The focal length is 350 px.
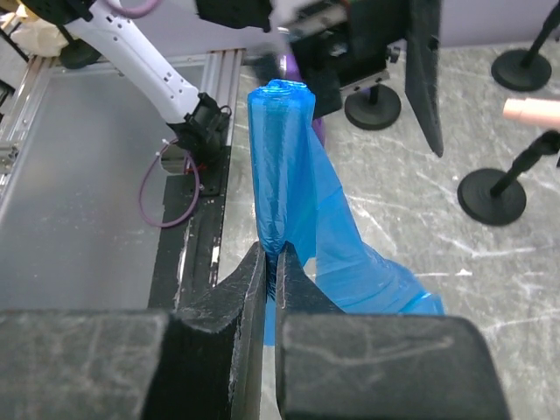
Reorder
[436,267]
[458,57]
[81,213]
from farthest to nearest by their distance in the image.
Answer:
[458,57] > [81,213] > [436,267]

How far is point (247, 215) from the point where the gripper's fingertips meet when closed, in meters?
0.508

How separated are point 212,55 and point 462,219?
673 mm

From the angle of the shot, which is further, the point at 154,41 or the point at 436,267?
the point at 154,41

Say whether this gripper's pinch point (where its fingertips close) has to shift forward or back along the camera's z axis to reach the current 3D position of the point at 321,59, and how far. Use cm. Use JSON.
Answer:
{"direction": "forward", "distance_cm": 12.2}

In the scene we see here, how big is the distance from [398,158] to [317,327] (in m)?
0.674

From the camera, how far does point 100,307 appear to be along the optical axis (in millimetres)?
607

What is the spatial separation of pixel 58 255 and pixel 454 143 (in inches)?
31.50

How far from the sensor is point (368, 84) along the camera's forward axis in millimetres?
303

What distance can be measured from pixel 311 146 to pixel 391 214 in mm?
527

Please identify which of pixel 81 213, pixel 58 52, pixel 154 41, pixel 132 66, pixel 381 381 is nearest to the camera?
pixel 381 381

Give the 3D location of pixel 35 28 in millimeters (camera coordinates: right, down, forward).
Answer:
(-636, -456, 863)

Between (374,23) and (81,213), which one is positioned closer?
(374,23)

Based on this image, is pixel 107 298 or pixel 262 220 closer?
pixel 262 220

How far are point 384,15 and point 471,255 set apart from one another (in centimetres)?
46.4

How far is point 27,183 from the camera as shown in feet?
2.441

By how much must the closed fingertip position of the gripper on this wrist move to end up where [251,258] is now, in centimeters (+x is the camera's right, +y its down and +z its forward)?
(-0.7, 0.0, -2.5)

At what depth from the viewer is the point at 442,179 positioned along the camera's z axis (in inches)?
24.99

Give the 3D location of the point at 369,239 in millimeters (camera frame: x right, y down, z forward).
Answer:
(146, 55, 604)

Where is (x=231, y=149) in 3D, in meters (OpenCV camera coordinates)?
(-0.115, -0.123, 0.720)

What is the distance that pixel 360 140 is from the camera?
2.267ft

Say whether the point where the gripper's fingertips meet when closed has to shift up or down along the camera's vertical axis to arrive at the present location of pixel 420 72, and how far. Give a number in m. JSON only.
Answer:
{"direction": "up", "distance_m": 0.117}

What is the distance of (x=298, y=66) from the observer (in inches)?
10.66

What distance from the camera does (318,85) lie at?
28.3 centimetres

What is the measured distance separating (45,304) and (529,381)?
0.807 meters

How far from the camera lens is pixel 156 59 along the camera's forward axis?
50.6 centimetres

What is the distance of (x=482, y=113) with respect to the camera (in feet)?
2.243
